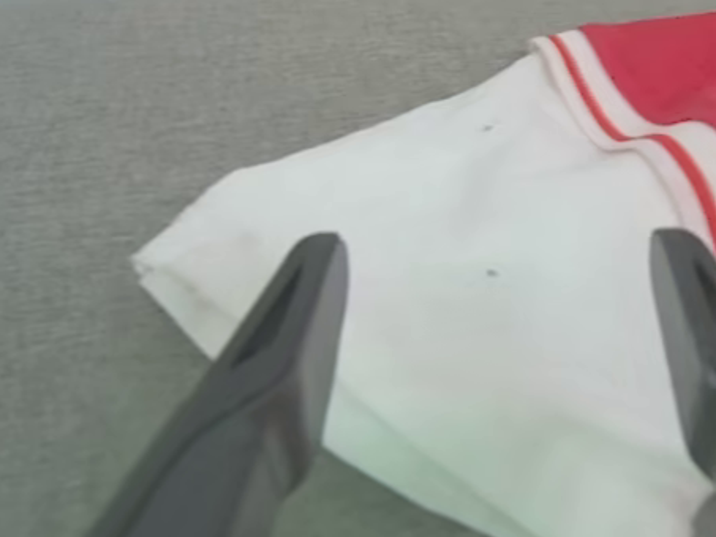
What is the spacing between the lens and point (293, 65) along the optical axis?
0.25 meters

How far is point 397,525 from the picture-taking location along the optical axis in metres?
0.17

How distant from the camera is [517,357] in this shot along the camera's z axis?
0.18 meters

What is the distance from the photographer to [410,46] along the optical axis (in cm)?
25.3

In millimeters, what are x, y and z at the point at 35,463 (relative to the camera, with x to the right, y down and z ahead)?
(-66, 39, 184)

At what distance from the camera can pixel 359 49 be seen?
0.25 m

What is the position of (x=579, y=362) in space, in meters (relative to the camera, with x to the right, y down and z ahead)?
(0.051, 0.022, 0.179)

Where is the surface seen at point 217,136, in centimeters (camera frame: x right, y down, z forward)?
(-4.0, -3.8, 23.3)

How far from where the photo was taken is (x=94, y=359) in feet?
0.64

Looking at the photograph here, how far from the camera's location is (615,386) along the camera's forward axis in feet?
0.58

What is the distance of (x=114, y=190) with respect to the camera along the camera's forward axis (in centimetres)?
22.4

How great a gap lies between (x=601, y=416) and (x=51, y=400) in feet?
0.40

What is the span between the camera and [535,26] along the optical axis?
10.16 inches

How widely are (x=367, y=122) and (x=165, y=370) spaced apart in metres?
0.09
